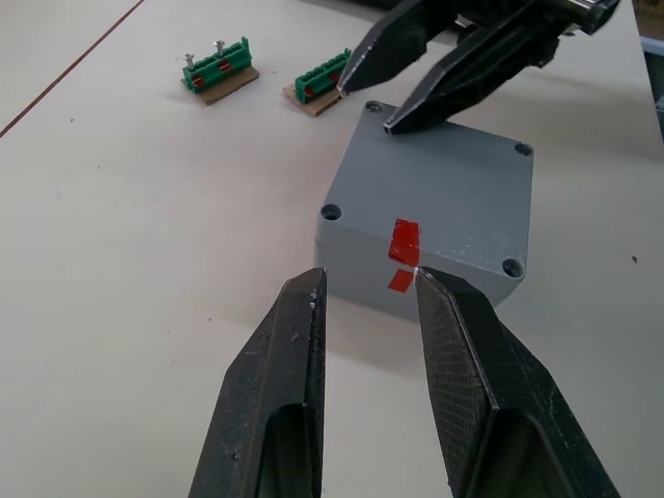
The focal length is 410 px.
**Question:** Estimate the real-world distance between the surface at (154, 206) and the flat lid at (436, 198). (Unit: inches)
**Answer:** That's roughly 5.6 in.

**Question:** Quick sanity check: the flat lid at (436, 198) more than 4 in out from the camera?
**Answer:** yes

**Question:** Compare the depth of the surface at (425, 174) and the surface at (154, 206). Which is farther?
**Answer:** That would be the surface at (154, 206).

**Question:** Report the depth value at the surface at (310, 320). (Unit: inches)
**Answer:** I'd estimate 2.8 in.

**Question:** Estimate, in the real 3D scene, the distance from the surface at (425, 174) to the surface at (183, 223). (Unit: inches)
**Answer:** approx 4.8 in

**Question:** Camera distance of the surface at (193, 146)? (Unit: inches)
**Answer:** 9.2 in from the camera.

